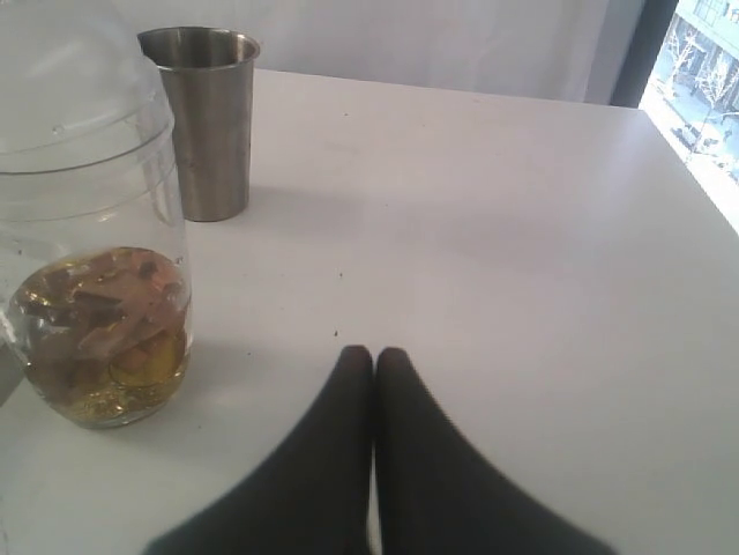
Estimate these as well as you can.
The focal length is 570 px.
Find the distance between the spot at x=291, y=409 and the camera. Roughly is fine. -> approximately 30 centimeters
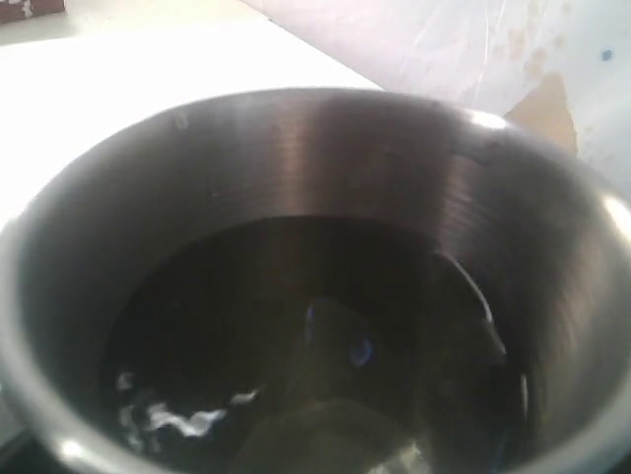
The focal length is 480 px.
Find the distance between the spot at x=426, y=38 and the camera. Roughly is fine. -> approximately 71 centimeters
